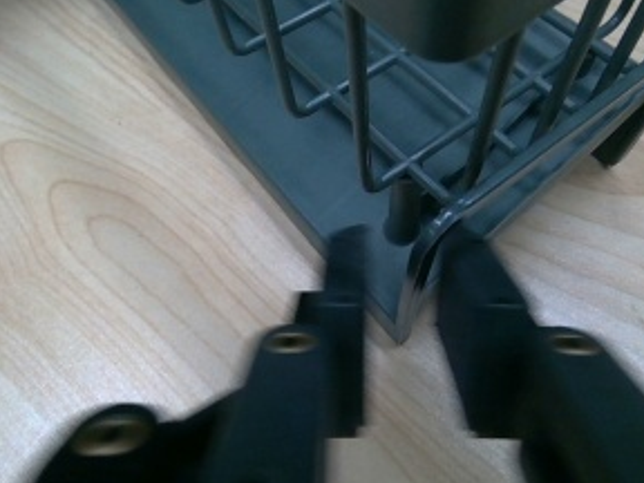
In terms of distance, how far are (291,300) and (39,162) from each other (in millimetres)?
105

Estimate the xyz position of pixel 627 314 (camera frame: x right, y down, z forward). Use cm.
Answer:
(8.5, 2.0, 12.8)

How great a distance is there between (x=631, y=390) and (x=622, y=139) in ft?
0.319

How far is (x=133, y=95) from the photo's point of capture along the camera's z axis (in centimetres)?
18.6

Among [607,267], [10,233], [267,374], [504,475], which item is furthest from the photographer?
[10,233]

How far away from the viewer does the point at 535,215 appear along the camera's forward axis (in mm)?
145

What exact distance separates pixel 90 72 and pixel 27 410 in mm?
125

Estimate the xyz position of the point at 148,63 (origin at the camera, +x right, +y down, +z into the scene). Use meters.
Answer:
(-0.066, -0.068, 0.194)

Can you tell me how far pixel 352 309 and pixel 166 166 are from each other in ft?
0.376

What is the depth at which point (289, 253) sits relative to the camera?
0.488ft

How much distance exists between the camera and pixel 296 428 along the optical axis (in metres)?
0.054

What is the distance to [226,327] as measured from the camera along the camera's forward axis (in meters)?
0.140

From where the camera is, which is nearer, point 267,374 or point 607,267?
point 267,374

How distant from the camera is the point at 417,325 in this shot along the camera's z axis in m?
0.132

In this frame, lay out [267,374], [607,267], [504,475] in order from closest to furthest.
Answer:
[267,374]
[504,475]
[607,267]

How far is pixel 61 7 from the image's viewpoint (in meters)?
0.217

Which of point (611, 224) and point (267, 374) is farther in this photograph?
point (611, 224)

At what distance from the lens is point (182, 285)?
0.486 feet

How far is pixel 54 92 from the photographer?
19.1cm

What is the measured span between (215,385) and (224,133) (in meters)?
0.081

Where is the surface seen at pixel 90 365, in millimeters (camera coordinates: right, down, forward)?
(-64, 35, 140)

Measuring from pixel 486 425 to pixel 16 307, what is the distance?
5.46 inches
